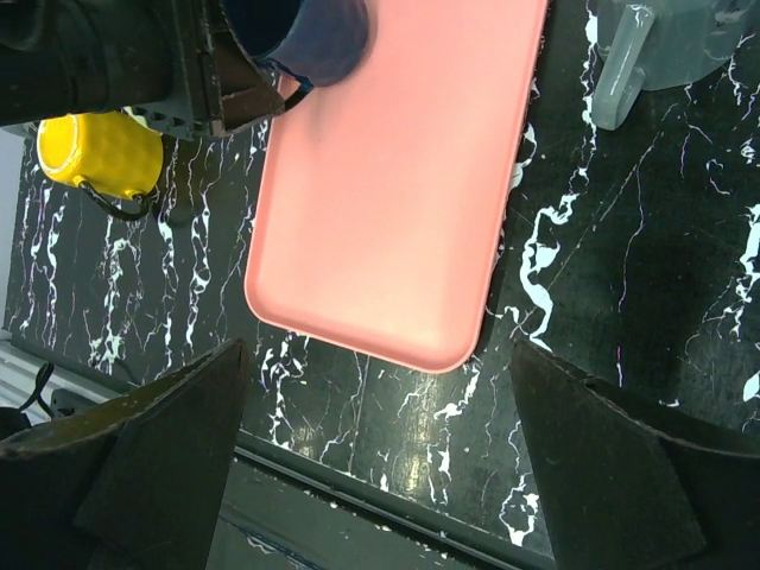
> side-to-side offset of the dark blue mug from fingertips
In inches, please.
left 2 in
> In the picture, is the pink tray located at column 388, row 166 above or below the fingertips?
above
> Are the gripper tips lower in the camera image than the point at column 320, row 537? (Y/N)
N
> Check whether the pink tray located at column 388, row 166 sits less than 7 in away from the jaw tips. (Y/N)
N
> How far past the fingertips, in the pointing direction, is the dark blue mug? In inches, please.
approx. 10 in
